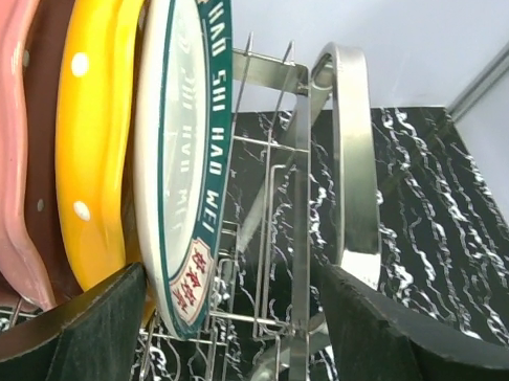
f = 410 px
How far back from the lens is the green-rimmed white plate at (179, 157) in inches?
From where the picture was taken, the green-rimmed white plate at (179, 157) is about 9.1 inches away.
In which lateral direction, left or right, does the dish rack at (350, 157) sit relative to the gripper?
To grasp the dish rack at (350, 157), the jaws have to slide right.
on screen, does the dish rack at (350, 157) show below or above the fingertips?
The dish rack at (350, 157) appears above the fingertips in the picture.
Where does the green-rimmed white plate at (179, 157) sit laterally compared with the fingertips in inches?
The lateral shift required before the jaws line up with the green-rimmed white plate at (179, 157) is 1.3 inches to the left.
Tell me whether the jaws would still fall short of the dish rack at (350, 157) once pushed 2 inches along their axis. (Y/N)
Y.
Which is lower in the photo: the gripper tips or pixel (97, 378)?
Pixel (97, 378) is lower in the photo.
